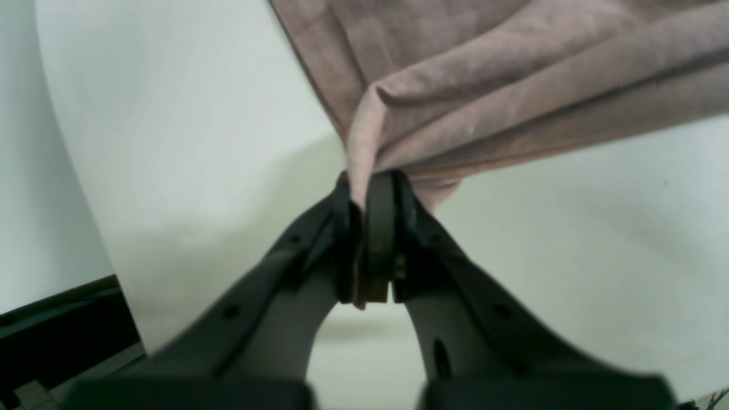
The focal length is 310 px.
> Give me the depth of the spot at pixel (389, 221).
90 millimeters
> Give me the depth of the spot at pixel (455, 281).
70 millimeters
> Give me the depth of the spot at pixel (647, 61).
121 millimeters
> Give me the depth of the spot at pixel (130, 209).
259 millimeters
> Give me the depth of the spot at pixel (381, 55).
159 millimeters
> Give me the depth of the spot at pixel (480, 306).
63 millimeters
